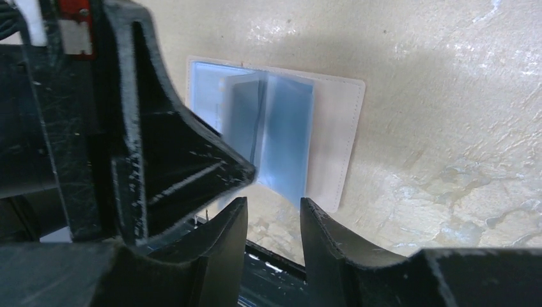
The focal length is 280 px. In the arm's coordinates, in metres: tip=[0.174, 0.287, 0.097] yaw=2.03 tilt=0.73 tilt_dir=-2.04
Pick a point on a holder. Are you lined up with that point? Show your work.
Holder: at (335, 134)
Going straight down, the gripper lands at: (323, 167)
Gap right in the image ≈ 0.009 m
Gap up in the image ≈ 0.027 m
Image right, in the arm's axes = (cos(yaw), sin(yaw)) = (cos(2.03), sin(2.03)) = (-0.443, 0.896)
Image up, in the arm's axes = (-sin(yaw), cos(yaw)) = (-0.896, -0.443)
Move = gap right × image right + gap up × image up = 0.009 × (-0.443, 0.896) + 0.027 × (-0.896, -0.443) = (-0.028, -0.004) m
New position = tip + move = (0.174, 0.287) + (-0.028, -0.004) = (0.146, 0.283) m
Distance to move = √((-0.028)² + (-0.004)²) = 0.028 m
Lined up (within 0.02 m)? 0.028 ≥ 0.02, so no
